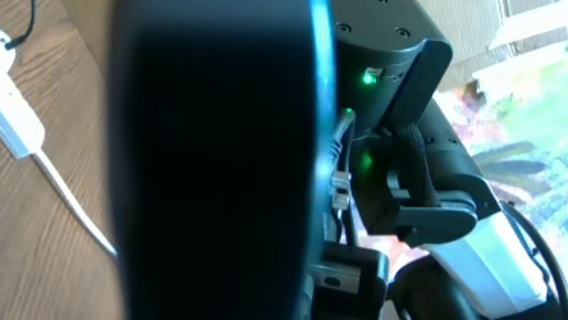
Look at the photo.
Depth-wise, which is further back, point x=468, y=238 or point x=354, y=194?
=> point x=468, y=238
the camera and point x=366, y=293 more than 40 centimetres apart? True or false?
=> false
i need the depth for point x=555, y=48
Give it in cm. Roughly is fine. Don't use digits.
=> one hundred six centimetres
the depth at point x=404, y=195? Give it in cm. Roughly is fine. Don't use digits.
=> twenty-six centimetres
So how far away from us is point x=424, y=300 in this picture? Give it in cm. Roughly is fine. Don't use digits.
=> forty-seven centimetres
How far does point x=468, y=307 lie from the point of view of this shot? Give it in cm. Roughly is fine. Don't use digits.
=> forty-six centimetres
